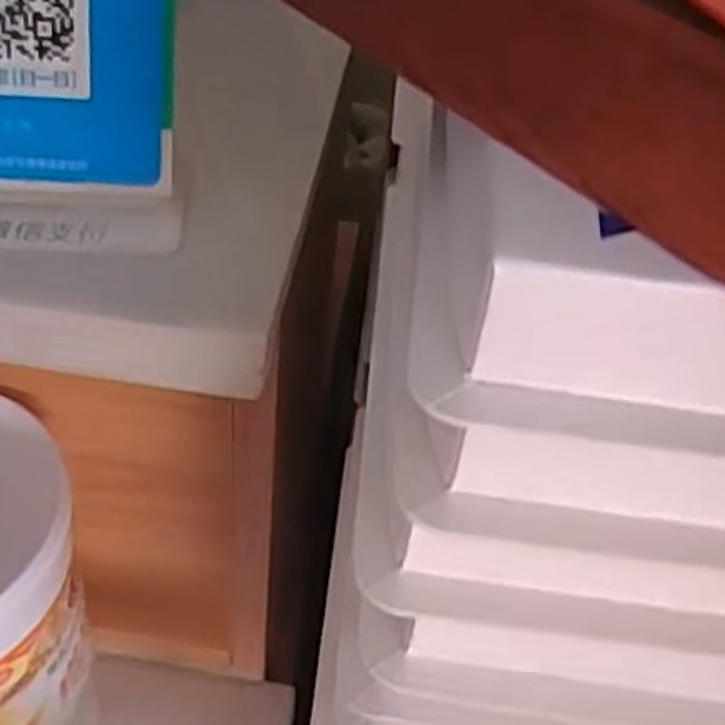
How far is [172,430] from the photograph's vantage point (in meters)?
0.394

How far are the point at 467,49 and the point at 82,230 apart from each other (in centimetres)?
18.5

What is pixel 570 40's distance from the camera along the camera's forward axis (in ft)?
0.511

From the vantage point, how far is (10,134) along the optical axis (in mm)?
314

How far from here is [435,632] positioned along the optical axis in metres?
0.209

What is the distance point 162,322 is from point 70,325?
1.22 inches

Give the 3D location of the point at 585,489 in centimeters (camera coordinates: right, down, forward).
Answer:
(4.0, 2.3, 17.9)

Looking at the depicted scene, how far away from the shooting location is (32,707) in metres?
0.361

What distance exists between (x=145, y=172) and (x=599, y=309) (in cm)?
21.0

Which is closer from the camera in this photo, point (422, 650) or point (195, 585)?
point (422, 650)

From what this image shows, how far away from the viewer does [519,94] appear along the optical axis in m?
0.170

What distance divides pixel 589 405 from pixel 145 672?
0.428m

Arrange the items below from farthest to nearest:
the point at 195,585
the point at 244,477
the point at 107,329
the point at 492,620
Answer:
1. the point at 195,585
2. the point at 244,477
3. the point at 107,329
4. the point at 492,620

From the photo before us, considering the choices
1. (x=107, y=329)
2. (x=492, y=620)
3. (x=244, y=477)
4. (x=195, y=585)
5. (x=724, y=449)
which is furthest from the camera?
(x=195, y=585)

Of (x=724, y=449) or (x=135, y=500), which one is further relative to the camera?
(x=135, y=500)

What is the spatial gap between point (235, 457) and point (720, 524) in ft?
0.823

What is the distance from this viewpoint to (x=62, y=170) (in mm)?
320

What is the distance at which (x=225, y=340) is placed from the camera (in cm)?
29.5

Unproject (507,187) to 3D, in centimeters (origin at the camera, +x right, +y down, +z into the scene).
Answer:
(2.6, -3.1, 17.6)

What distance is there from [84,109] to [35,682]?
0.713ft

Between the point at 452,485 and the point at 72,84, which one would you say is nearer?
the point at 452,485

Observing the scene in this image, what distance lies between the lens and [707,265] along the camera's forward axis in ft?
0.493

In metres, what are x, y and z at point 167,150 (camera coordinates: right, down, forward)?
(-0.067, -0.073, 0.322)
